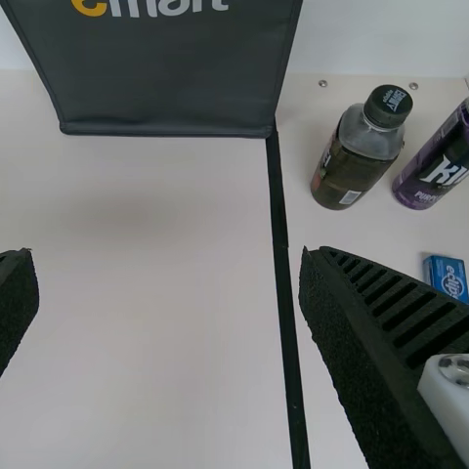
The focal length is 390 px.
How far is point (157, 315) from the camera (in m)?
0.44
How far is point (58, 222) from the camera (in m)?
0.48
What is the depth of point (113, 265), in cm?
46.2
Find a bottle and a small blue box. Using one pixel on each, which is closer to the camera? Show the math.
Bottle: at (365, 144), depth ≈ 38.3 cm
Small blue box: at (444, 273), depth ≈ 44.0 cm
Compare the depths: 38.3 < 44.0
Closer: bottle
